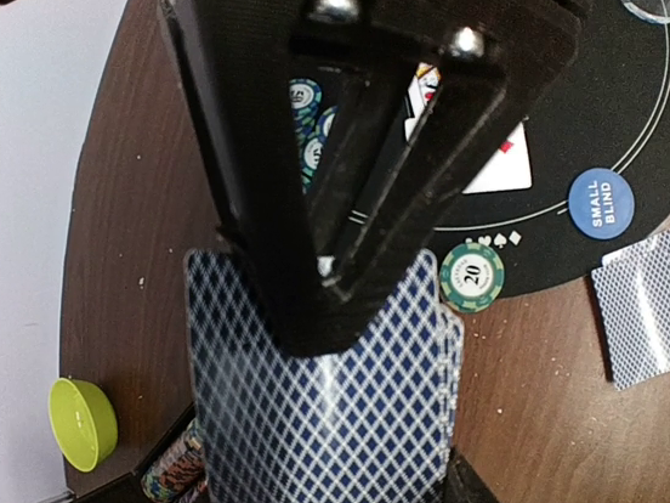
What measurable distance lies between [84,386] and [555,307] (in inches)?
18.40

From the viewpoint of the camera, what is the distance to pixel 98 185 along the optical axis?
0.442 metres

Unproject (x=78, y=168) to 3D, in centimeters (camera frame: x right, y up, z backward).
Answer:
(-34.4, 11.3, -46.7)

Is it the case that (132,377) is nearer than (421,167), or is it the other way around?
(421,167)

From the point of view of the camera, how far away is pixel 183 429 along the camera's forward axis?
1.073 feet

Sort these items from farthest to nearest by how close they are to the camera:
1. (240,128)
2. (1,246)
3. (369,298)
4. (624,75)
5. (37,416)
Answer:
(37,416) > (1,246) > (624,75) > (369,298) > (240,128)

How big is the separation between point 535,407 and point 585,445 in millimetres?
50

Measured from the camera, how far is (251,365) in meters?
0.077

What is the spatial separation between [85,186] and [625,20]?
59.9cm

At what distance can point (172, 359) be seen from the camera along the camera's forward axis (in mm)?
375

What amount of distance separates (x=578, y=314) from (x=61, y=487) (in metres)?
0.730

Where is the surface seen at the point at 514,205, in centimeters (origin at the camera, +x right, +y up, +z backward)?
(12.2, 3.2, -26.0)

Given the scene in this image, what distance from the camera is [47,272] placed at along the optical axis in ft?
1.503

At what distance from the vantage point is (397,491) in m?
0.075

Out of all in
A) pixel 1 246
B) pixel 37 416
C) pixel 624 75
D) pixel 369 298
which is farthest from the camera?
pixel 37 416

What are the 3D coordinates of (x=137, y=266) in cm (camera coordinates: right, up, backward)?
(-21.1, -1.5, -40.2)

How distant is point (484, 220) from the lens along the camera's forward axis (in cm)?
26.8

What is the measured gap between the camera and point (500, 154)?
26.2 cm

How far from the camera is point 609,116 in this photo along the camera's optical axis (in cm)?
23.4

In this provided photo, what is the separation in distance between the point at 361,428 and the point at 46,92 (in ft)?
1.817

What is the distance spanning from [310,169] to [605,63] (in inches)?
9.67

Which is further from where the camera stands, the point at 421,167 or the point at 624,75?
the point at 624,75

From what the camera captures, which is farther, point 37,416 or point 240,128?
point 37,416
